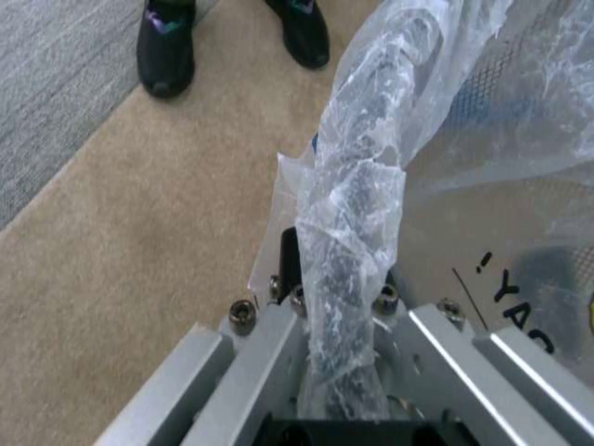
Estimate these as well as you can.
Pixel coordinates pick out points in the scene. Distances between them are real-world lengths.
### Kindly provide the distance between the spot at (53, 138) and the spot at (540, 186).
Approx. 60.7 cm

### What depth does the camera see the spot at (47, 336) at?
Approx. 35.3 cm

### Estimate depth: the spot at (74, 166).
Approx. 44.7 cm

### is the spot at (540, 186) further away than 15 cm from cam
Yes

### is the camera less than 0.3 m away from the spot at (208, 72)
No

